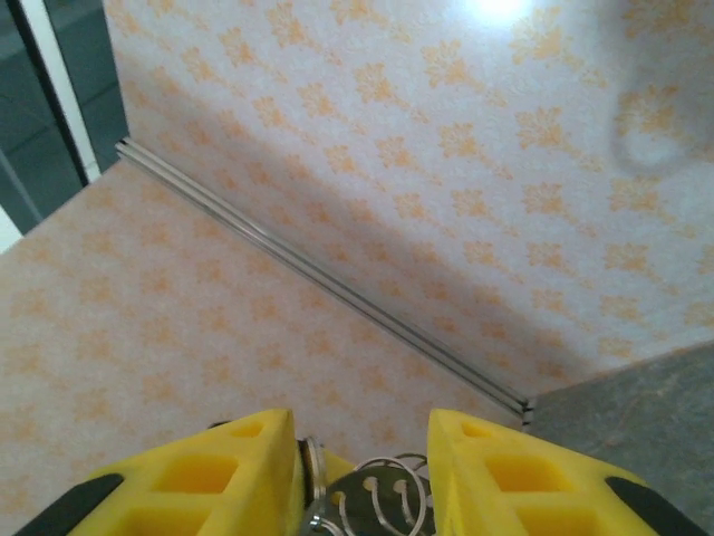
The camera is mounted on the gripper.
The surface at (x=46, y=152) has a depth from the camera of 275.9 centimeters.
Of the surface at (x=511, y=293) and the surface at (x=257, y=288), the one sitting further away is the surface at (x=257, y=288).
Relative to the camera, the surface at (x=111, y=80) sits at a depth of 295.2 centimeters.
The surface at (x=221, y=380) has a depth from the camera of 74.0 centimeters.
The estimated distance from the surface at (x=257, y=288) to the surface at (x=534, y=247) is 50.2 centimeters.
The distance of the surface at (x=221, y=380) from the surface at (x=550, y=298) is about 54.6 centimeters.
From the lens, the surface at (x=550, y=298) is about 63.9 centimeters away.
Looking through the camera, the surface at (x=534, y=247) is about 58.2 centimeters away.
